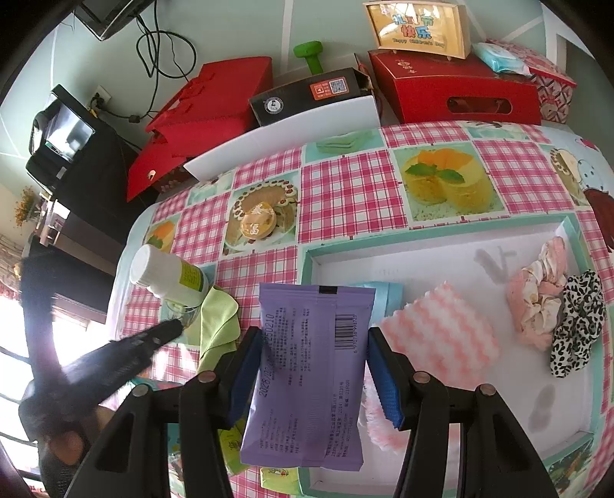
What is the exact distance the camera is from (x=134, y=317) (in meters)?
0.342

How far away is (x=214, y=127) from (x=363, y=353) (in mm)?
445

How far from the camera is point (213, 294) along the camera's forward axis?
0.280 m

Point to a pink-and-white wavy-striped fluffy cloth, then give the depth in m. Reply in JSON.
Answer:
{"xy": [441, 333], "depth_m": 0.147}

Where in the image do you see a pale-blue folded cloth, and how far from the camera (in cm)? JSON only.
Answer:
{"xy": [383, 293], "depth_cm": 18.9}

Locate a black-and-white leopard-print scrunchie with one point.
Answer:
(579, 326)

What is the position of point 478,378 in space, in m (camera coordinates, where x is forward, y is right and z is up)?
(0.129, 0.124, -0.081)

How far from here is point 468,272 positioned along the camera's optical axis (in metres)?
0.184

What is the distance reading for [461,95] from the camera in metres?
0.266

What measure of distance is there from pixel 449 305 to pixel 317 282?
0.422ft

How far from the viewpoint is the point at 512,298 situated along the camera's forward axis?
152 mm

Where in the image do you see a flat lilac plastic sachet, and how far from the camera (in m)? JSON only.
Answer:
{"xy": [311, 367], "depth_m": 0.108}

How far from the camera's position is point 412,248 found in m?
0.211

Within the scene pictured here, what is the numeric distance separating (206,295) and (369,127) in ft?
1.205

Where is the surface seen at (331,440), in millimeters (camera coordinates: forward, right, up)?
(89, 10, -80)

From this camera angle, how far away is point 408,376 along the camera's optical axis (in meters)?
0.077

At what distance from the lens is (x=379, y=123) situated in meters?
0.329

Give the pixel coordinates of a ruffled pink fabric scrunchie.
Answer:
[537, 295]

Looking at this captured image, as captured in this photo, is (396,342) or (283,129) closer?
(396,342)

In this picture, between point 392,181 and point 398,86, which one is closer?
point 392,181

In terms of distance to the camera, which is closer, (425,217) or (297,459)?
(297,459)

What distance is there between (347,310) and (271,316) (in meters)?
0.040
